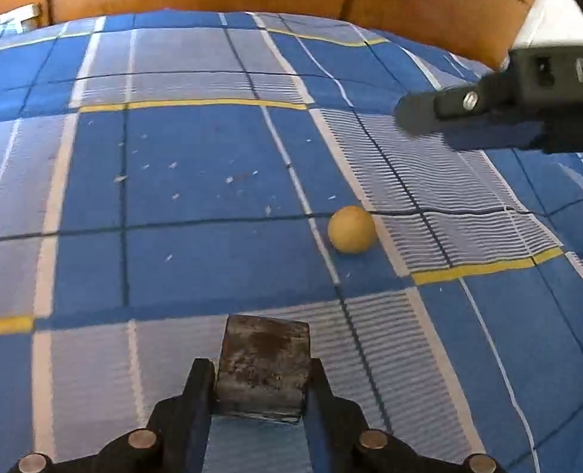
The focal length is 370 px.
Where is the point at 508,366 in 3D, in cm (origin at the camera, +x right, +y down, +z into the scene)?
(11.9, 6.5, 16.3)

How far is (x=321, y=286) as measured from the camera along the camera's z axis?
6.62 inches

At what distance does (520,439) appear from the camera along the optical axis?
136 mm

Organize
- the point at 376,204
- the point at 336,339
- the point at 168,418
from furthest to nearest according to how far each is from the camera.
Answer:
the point at 376,204 > the point at 336,339 > the point at 168,418

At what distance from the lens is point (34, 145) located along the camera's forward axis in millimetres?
178

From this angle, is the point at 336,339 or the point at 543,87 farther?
the point at 336,339

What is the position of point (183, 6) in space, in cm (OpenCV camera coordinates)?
(-12.4, -29.0, 37.6)

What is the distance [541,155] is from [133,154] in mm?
363

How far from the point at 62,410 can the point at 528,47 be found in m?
0.195

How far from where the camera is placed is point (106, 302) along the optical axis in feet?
0.439

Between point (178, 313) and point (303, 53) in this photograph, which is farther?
point (303, 53)

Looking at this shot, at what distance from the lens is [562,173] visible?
288mm

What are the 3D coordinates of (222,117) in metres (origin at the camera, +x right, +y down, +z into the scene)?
(-0.045, -0.080, 0.233)

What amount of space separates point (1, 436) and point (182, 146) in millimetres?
177

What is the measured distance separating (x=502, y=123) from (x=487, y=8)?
58.4 centimetres

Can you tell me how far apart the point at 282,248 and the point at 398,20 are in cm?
48.8

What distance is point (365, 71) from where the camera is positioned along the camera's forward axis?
343 mm

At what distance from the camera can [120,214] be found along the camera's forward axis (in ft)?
0.539

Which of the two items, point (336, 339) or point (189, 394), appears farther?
point (336, 339)

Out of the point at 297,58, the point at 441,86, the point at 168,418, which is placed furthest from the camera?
the point at 441,86

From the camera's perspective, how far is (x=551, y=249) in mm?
241

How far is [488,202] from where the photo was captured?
10.07 inches

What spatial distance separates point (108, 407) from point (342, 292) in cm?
11.2
